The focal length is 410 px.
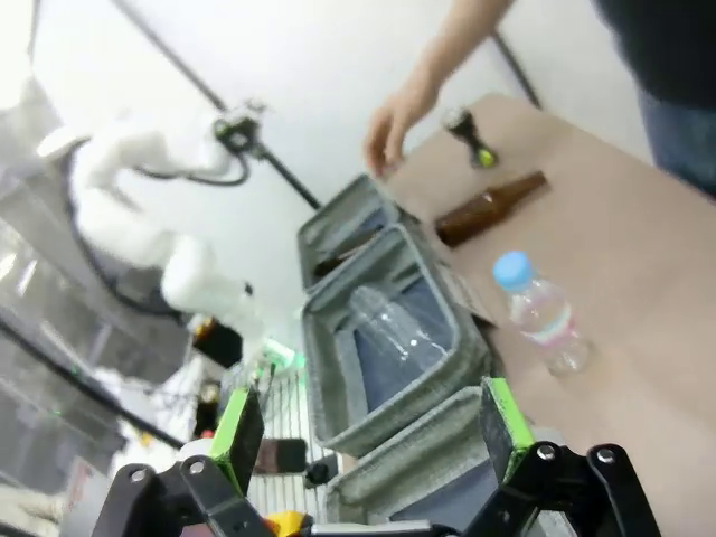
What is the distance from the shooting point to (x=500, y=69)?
1432mm

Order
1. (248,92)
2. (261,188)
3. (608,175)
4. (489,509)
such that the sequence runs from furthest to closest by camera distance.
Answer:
1. (261,188)
2. (248,92)
3. (608,175)
4. (489,509)

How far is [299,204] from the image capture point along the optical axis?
1.517 metres

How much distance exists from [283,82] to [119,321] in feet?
11.805

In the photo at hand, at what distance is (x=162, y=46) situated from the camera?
3.848ft

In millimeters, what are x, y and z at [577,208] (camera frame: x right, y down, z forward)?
(316, -98, 524)

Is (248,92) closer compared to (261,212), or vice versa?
(248,92)

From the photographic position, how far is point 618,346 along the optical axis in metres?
0.364

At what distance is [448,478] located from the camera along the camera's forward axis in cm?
39.6

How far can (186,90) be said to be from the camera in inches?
50.40

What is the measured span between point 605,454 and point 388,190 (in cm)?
92.5

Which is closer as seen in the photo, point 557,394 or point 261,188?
point 557,394

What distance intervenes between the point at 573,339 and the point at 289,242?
4.653ft

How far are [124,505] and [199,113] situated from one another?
151.7 cm

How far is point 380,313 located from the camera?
1.886 feet

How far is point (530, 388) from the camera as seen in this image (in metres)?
0.412

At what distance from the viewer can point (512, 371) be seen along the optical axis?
44.2 cm

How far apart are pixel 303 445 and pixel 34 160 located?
13.705ft

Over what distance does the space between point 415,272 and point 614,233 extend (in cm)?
32.0

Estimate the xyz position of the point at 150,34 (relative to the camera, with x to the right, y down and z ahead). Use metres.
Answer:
(-0.745, -0.868, 1.141)

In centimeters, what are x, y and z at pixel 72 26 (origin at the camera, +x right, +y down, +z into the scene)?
(-117.6, -102.6, 113.6)

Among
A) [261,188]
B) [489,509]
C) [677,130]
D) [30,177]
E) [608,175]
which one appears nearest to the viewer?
[489,509]

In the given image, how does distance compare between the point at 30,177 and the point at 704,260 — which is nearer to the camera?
the point at 704,260
